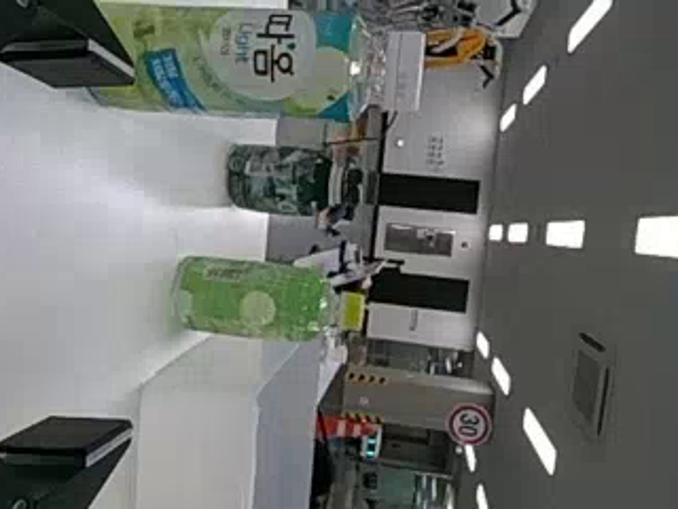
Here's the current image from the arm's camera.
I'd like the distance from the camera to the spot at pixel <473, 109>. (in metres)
8.88 m
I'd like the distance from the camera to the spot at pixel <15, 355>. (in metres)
0.23 m
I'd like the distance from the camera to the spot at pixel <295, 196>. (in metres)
0.44 m
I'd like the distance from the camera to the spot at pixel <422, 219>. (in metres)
9.19 m
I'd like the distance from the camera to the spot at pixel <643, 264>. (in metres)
3.32 m
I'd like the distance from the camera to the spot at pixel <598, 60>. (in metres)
4.61 m
